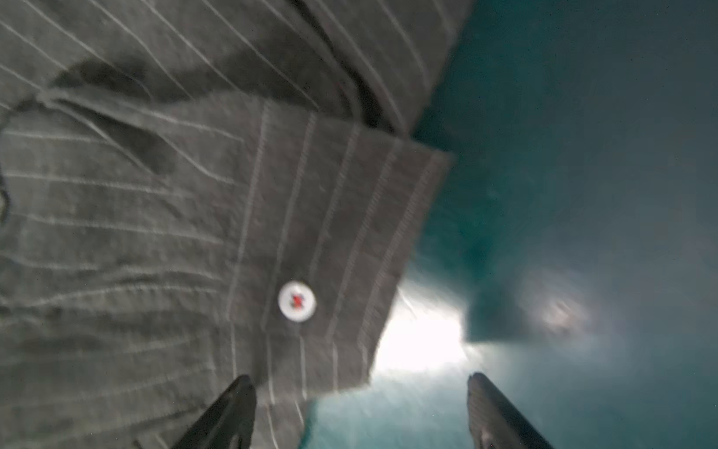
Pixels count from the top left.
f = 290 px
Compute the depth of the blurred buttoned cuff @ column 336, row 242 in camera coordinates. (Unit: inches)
About 4 inches.
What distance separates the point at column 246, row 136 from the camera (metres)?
About 0.08 metres.
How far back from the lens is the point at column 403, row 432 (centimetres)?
About 13 centimetres.
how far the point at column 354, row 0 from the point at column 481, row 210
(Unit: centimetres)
About 7 centimetres.
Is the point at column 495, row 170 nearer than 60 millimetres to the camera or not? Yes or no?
No.
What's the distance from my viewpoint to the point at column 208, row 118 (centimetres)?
About 8 centimetres.
